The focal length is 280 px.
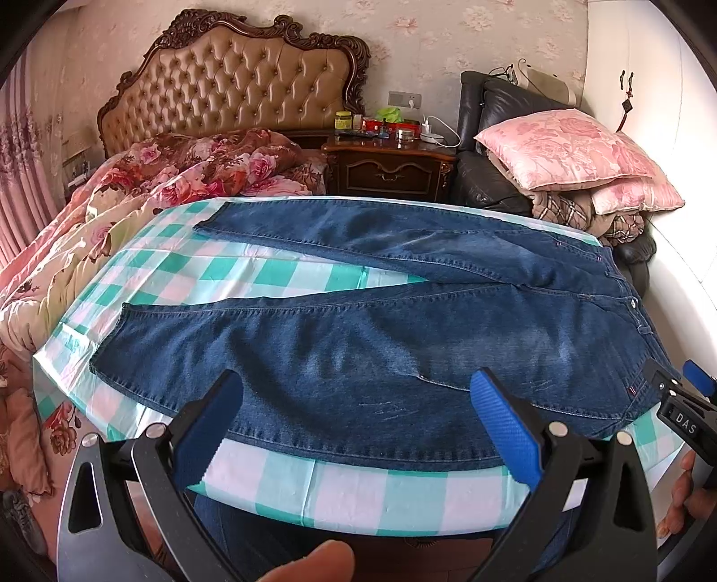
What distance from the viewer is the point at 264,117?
4.209 ft

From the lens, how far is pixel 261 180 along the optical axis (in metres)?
1.026

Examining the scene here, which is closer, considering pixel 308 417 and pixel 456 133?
pixel 308 417

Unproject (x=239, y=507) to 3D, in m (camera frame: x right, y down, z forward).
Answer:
(-0.115, 0.206, 0.192)

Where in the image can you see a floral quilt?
[148,188]

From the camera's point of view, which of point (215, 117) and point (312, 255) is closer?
point (312, 255)

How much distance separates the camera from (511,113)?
2.908ft

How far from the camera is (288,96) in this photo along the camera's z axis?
119.2 cm

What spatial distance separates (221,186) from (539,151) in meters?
1.066

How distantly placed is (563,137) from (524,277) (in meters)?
0.701

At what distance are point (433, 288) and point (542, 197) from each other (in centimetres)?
62.6

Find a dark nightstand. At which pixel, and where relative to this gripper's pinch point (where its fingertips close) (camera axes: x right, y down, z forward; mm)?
[390, 161], offset (136, -608, 956)

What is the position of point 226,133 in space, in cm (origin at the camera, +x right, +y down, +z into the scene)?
(-72.5, -89.2, 121.0)

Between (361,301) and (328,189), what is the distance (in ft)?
3.203

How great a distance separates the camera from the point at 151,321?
0.346 m

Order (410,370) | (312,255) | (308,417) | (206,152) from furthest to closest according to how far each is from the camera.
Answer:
(206,152) → (312,255) → (410,370) → (308,417)

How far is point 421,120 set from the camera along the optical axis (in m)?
1.262

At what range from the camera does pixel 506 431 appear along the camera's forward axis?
0.252 feet

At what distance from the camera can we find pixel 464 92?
3.317 ft
